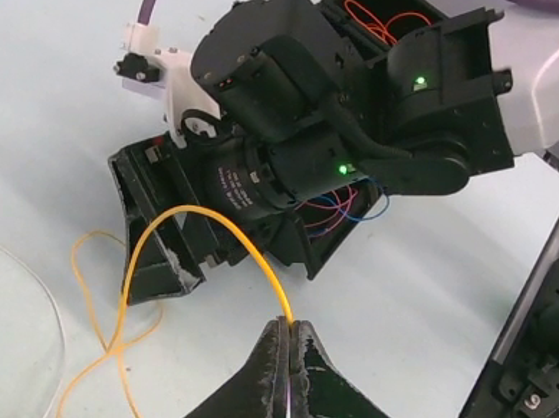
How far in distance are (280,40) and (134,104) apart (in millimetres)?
331

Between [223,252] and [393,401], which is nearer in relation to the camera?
[223,252]

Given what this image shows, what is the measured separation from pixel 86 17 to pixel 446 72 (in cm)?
45.3

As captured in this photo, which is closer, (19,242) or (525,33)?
(525,33)

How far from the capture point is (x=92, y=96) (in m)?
0.56

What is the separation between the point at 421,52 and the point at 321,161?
0.08 meters

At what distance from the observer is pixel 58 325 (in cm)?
43.5

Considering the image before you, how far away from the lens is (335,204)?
50.8cm

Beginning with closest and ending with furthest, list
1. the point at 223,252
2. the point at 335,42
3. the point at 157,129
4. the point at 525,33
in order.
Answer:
1. the point at 525,33
2. the point at 335,42
3. the point at 223,252
4. the point at 157,129

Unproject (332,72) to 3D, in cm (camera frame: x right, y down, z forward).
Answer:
(2.7, -6.8, 28.8)

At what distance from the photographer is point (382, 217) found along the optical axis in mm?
583

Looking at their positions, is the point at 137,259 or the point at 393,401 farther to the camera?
the point at 393,401

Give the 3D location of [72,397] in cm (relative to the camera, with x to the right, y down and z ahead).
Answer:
(-15.5, 14.0, 40.9)

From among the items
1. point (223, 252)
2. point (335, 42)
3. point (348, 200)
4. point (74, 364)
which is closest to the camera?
point (335, 42)

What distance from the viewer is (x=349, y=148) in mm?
313

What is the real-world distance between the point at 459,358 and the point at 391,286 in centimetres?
9.4

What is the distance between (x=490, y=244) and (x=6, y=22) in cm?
55.2

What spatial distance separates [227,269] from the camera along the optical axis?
502 mm

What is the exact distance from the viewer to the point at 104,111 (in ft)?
1.82

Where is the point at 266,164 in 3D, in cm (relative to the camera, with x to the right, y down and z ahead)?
(-0.8, -2.7, 34.6)

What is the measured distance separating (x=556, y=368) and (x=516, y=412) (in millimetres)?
68

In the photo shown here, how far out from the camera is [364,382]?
1.572 feet

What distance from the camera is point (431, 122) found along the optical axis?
0.955ft
